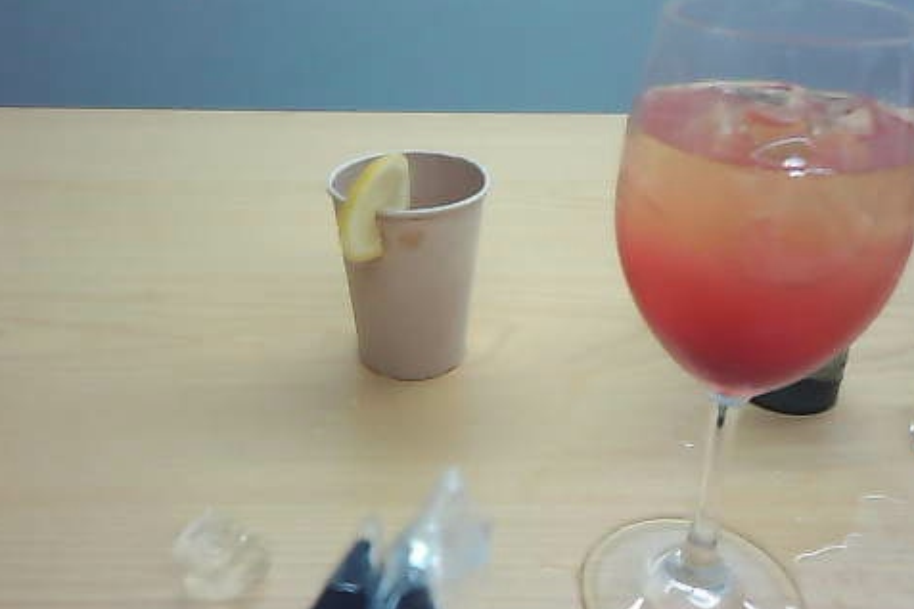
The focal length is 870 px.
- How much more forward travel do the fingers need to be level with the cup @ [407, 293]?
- 26.3 cm forward.
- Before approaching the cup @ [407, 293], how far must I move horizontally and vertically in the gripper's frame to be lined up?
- 1.9 cm left; 13.6 cm down.
